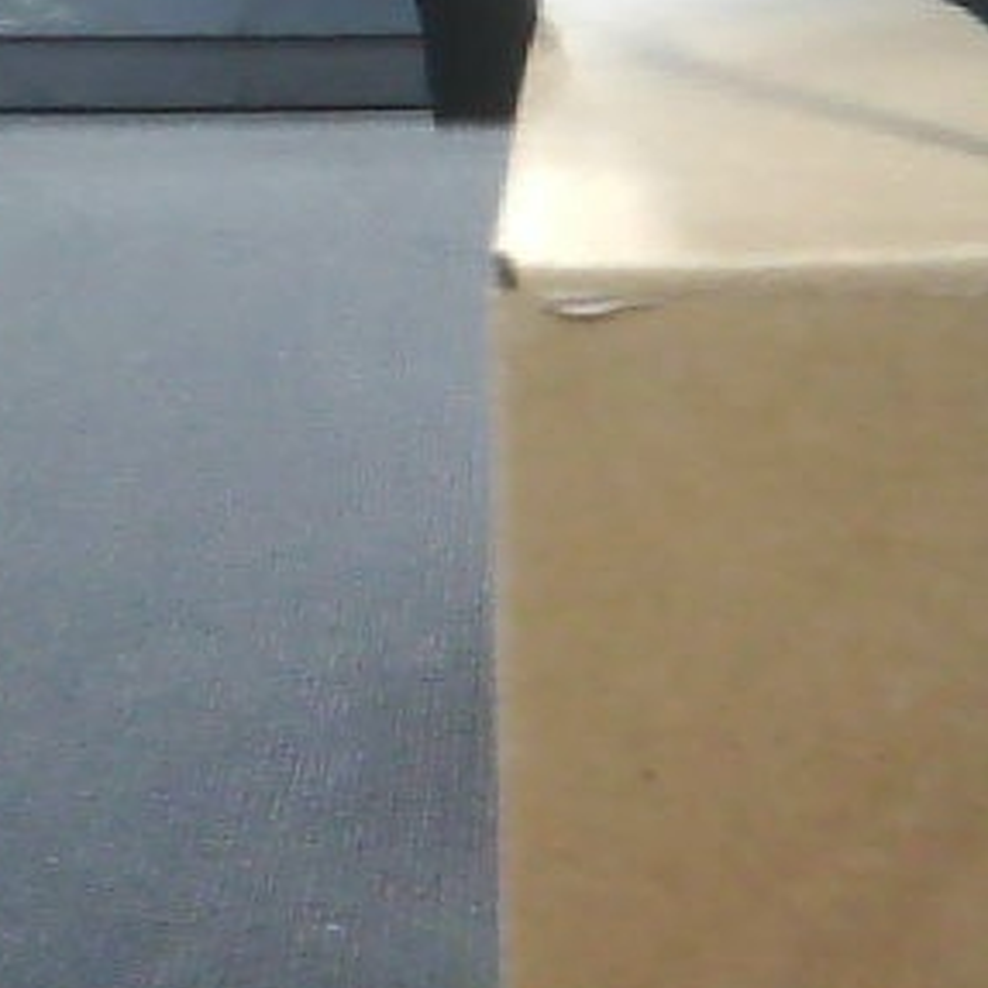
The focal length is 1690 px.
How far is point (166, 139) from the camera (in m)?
0.962
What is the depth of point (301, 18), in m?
0.944
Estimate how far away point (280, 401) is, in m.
0.565
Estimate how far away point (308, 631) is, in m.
0.408
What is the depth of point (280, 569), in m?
0.442
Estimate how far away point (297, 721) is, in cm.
37.0
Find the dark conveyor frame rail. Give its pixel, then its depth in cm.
(218, 32), 94.9 cm
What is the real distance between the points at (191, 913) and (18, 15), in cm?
77.9
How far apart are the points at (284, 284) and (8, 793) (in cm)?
37.7
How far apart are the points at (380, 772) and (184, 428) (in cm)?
22.4
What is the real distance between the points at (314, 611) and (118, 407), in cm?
17.4
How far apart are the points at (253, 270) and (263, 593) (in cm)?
30.9
